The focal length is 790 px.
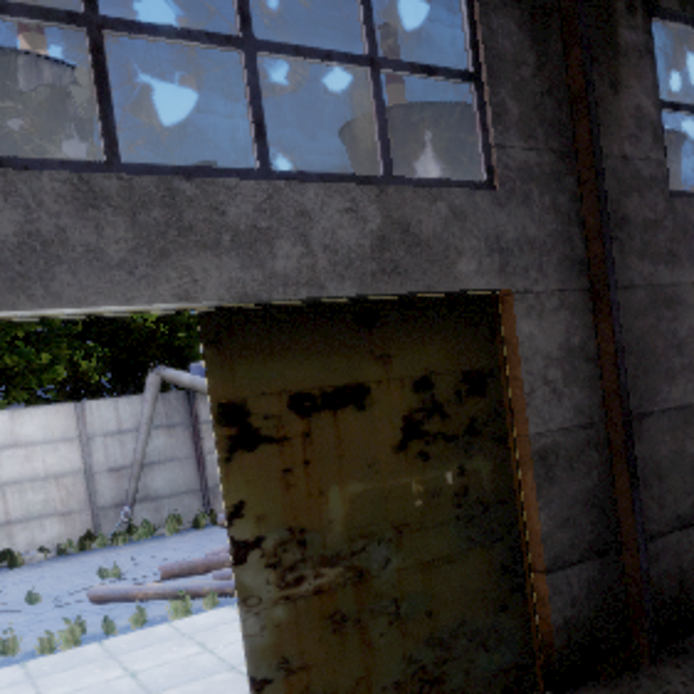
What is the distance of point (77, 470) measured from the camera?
21.6 meters

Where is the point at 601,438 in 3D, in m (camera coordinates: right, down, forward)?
(2.58, 0.94, 7.64)

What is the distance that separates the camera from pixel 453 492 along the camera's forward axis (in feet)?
23.0

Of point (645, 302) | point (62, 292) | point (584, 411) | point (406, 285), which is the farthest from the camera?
point (645, 302)

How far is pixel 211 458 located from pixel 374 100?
1747 cm

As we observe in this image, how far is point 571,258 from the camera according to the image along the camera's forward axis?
7.68 meters

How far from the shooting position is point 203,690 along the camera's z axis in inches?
361

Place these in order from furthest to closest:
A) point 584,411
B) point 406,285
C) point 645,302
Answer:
point 645,302 → point 584,411 → point 406,285

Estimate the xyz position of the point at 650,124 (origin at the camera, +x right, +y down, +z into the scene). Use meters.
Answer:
(3.31, -2.38, 8.40)

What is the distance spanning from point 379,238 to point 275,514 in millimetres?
2407

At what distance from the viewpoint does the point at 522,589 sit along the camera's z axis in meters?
7.26

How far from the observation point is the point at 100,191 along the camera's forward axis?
5728mm

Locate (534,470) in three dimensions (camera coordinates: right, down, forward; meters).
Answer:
(1.79, 1.18, 7.20)

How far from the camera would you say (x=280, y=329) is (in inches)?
254

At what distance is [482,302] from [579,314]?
41.7 inches

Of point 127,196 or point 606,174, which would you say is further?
point 606,174

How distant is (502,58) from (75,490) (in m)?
17.6

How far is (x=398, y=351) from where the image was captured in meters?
6.92

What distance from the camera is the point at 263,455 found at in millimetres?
6257

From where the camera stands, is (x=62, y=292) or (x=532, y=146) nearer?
(x=62, y=292)

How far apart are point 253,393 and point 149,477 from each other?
670 inches

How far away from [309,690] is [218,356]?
2738 mm

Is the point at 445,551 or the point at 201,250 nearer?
the point at 201,250
